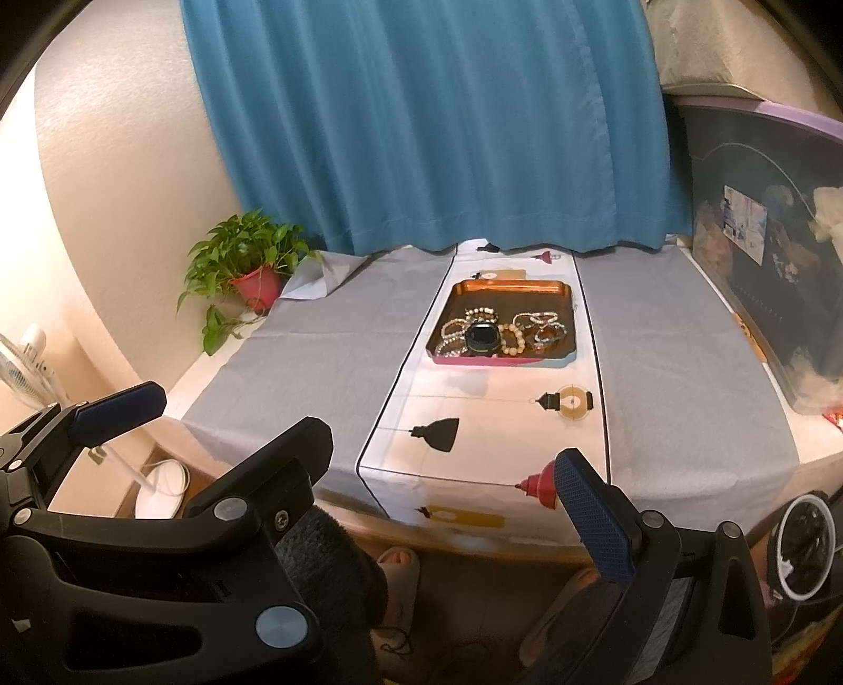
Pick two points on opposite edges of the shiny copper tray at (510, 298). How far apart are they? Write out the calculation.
Physical size ≈ 26.0 cm
Edges: (437, 322), (574, 323)
Size in the image = √((574 − 437)² + (323 − 322)²) = 137 px
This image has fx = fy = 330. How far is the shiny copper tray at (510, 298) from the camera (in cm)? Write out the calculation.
Depth = focal length × physical size ÷ size in the image = 330 × 26.0 ÷ 137 = 62.6 cm
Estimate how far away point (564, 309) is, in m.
0.583
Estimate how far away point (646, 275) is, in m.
0.603
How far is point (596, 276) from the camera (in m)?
0.643
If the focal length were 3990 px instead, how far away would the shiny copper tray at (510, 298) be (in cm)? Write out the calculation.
Depth = focal length × physical size ÷ size in the image = 3990 × 26.0 ÷ 137 = 757.2 cm
